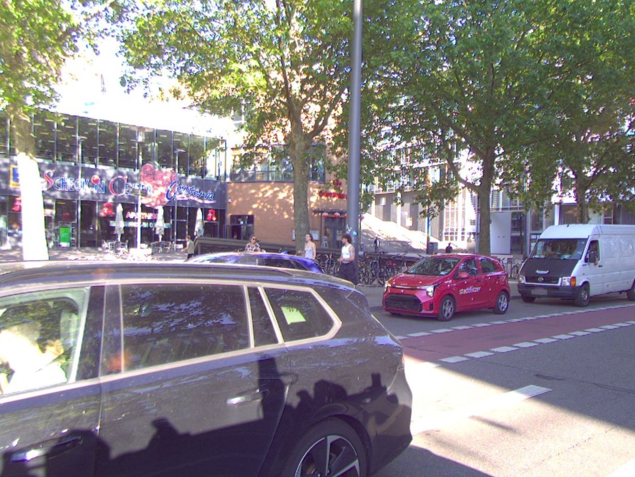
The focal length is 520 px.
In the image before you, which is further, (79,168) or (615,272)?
(79,168)

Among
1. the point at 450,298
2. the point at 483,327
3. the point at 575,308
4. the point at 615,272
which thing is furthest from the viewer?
the point at 615,272

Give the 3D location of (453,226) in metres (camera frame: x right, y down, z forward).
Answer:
(19.71, -1.64, 76.73)

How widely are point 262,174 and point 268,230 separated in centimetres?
477

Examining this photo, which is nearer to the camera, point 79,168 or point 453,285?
point 453,285

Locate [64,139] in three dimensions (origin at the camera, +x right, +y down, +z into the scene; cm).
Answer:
(-2339, -884, 4783)

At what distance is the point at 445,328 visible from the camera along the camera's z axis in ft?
33.4

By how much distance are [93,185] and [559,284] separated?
112 ft

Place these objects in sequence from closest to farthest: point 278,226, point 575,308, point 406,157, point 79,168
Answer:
point 575,308 → point 406,157 → point 79,168 → point 278,226

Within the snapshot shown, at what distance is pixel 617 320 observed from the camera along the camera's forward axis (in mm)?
11745

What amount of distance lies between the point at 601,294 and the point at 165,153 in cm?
4383

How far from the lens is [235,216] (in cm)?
4991

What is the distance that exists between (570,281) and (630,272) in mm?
3546

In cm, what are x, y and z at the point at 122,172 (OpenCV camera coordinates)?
(-1530, -495, 4060)

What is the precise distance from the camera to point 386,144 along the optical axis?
26.4m

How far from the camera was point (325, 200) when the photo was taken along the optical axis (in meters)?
45.6

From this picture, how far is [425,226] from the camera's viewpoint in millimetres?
76998

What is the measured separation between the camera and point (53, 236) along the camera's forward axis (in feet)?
136

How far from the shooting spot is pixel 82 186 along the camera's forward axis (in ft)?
127

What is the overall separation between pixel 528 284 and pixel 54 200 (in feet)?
123

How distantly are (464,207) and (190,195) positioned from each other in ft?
137

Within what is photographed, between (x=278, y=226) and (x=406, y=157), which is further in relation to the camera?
(x=278, y=226)

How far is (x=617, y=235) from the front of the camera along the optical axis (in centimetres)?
1716
